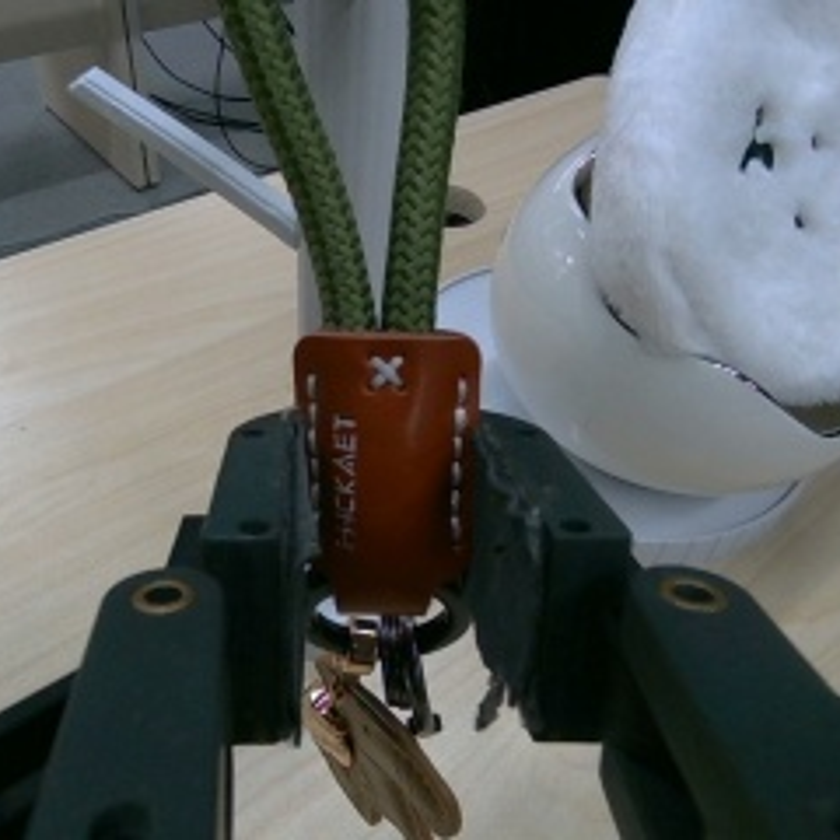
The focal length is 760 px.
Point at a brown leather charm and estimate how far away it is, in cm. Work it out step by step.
Pixel: (383, 383)
Endpoints: (386, 334), (386, 610)
Apparent size = 610 − 334 = 276 px
Physical size ≈ 3.6 cm
Depth = focal length × physical size ÷ apparent size = 760 × 3.6 ÷ 276 = 9.9 cm
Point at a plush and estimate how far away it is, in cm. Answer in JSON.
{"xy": [806, 113], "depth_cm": 22.4}
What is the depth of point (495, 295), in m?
0.266
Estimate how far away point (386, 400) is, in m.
0.096
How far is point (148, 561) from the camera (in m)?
0.260
